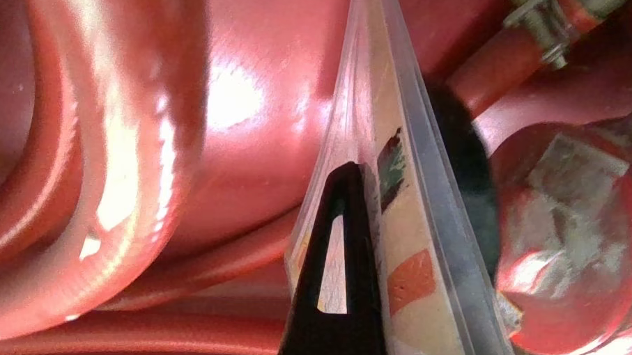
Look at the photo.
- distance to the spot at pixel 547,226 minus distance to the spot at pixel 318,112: -65 mm
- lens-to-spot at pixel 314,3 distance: 175 mm
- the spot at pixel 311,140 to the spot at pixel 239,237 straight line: 96 mm
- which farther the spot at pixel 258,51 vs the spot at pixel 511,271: the spot at pixel 258,51
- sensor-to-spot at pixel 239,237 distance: 293 mm
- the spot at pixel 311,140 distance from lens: 233 mm
